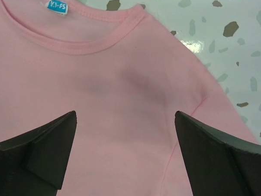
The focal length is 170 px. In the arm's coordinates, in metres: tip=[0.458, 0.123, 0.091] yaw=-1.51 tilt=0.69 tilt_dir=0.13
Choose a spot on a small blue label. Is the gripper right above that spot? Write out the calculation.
Small blue label: pixel (57, 6)
Spot straight below the gripper: (129, 97)
Gap right in the picture ≈ -0.084 m
Gap up in the picture ≈ 0.110 m
Picture right, in the arm's axes = (cos(yaw), sin(yaw)) = (cos(-1.51), sin(-1.51)) = (0.061, -0.998)
Picture up, in the arm's axes = (-sin(yaw), cos(yaw)) = (0.998, 0.061)
Move = gap right · picture right + gap up · picture up = -0.084 · (0.061, -0.998) + 0.110 · (0.998, 0.061) = (0.105, 0.091) m
New position = tip + move = (0.458, 0.123) + (0.105, 0.091) = (0.563, 0.214) m
Distance to move = √(0.105² + 0.091²) = 0.139 m
Lined up (within 0.02 m)? 0.139 ≥ 0.02, so no
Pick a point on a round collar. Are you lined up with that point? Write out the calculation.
Round collar: pixel (93, 46)
Spot straight below the gripper: (129, 97)
Gap right in the picture ≈ -0.044 m
Gap up in the picture ≈ 0.065 m
Picture right, in the arm's axes = (cos(yaw), sin(yaw)) = (cos(-1.51), sin(-1.51)) = (0.061, -0.998)
Picture up, in the arm's axes = (-sin(yaw), cos(yaw)) = (0.998, 0.061)
Move = gap right · picture right + gap up · picture up = -0.044 · (0.061, -0.998) + 0.065 · (0.998, 0.061) = (0.062, 0.048) m
New position = tip + move = (0.458, 0.123) + (0.062, 0.048) = (0.520, 0.171) m
Distance to move = √(0.062² + 0.048²) = 0.078 m
Lined up (within 0.02 m)? 0.078 ≥ 0.02, so no
